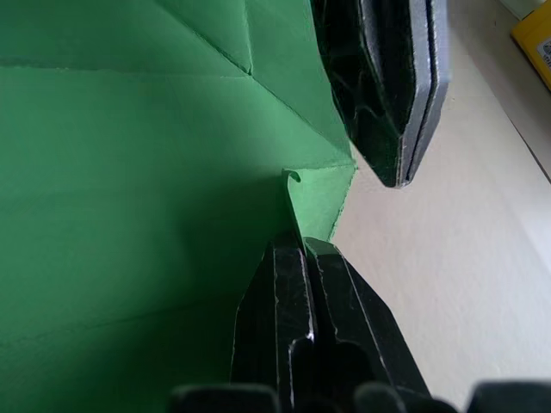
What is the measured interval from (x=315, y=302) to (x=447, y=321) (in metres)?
0.08

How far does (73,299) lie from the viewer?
7.9cm

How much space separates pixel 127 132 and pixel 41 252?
4.2 cm

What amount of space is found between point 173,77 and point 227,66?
0.072 feet

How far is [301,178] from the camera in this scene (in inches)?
4.55

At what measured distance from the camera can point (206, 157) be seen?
0.353 feet

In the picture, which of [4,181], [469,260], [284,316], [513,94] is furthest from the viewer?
[513,94]

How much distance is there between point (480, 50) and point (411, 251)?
0.648 ft

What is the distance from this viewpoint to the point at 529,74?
10.55 inches

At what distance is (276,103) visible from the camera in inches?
5.05

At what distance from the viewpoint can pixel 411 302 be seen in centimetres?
11.9

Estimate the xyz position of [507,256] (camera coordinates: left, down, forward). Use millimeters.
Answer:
(-110, 25, 158)

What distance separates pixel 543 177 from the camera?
0.21 meters

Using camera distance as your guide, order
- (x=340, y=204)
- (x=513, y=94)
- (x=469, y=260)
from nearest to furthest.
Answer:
(x=340, y=204)
(x=469, y=260)
(x=513, y=94)

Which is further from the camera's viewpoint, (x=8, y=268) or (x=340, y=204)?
(x=340, y=204)

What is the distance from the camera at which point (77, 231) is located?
85mm

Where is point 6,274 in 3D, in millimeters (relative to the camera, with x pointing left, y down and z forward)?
(61, 16, 75)

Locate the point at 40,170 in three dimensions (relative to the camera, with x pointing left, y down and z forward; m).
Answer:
(0.062, -0.009, 0.088)

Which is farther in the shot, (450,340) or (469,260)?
(469,260)

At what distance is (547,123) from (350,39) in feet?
0.82

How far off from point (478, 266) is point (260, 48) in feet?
0.43

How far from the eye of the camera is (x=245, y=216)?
4.00 inches
